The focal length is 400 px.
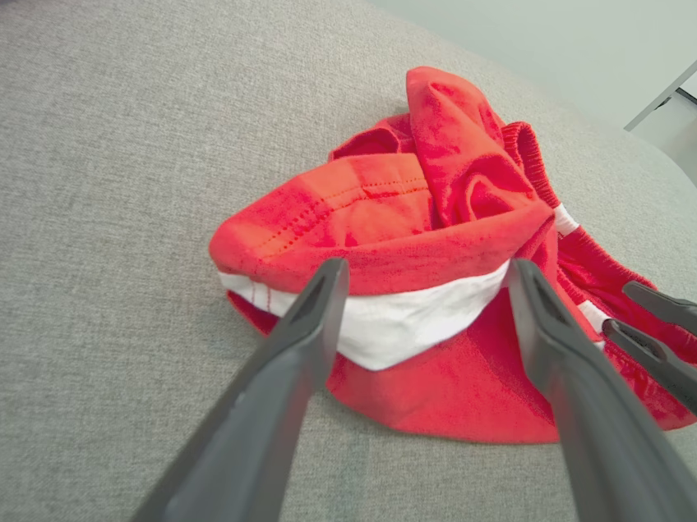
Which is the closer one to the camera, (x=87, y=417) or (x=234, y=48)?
(x=87, y=417)

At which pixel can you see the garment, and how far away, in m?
(416,205), 0.165 m

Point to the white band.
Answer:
(391, 325)

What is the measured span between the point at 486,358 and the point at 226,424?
151 millimetres

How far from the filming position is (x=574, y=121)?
0.412m

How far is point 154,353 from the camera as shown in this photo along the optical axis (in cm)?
15.5

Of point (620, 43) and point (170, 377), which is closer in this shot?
point (170, 377)

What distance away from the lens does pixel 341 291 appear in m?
0.096

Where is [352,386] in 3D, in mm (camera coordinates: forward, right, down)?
(158, 2, 49)

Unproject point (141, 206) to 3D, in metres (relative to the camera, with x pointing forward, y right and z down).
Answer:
(0.173, -0.082, -0.022)

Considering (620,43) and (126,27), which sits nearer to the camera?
(126,27)

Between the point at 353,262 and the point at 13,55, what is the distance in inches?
6.99

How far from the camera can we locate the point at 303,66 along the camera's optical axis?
0.252 meters

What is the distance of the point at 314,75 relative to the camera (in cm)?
25.0

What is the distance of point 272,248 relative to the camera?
12.7 cm

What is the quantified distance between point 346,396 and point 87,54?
0.639 feet

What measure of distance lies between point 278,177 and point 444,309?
0.107m

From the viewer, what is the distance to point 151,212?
173mm

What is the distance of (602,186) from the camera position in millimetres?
336
